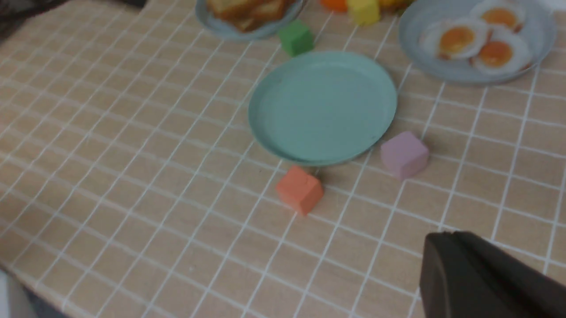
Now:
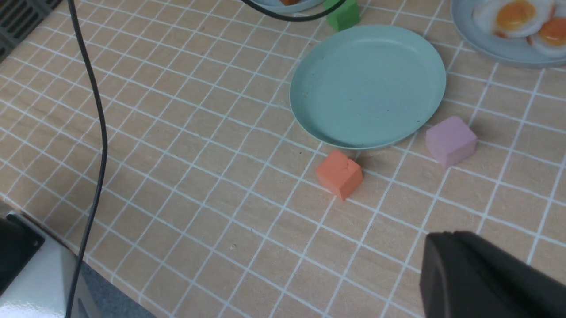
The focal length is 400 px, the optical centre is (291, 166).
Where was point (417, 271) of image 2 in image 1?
[379, 281]
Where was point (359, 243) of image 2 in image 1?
[321, 257]
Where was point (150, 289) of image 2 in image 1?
[104, 315]
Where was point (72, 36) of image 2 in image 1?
[24, 64]
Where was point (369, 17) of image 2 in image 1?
[322, 44]
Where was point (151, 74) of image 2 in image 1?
[105, 100]
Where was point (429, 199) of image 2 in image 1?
[387, 211]
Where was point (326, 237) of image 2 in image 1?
[288, 253]
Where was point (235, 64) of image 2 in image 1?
[193, 88]
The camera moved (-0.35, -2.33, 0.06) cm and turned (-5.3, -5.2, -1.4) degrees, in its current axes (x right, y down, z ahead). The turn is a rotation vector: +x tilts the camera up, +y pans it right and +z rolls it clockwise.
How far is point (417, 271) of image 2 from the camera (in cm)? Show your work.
Same point in image 1: (379, 281)
Lens distortion: small
Without the rotation = (379, 281) rotated by (5.3, 5.2, 1.4) degrees = (413, 247)
Shift in y = 247 - 271 = -24 px
Pixels from centre = 247 - 166 = 81 px
Depth = (focal length * move down - pixels from centre * move ahead) / shift = (400 * (-2.33) - 81 * 0.06) / (-24) = (-932 - 4.86) / (-24) = -936.86 / (-24) = 39.0 cm
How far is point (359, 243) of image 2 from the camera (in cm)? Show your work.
Same point in image 1: (321, 257)
Lens distortion: small
Without the rotation = (321, 257) rotated by (5.3, 5.2, 1.4) degrees = (355, 221)
Shift in y = 221 - 243 = -22 px
Pixels from centre = 221 - 166 = 55 px
Depth = (focal length * move down - pixels from centre * move ahead) / shift = (400 * (-2.33) - 55 * 0.06) / (-22) = (-932 - 3.3) / (-22) = -935.3 / (-22) = 42.5 cm
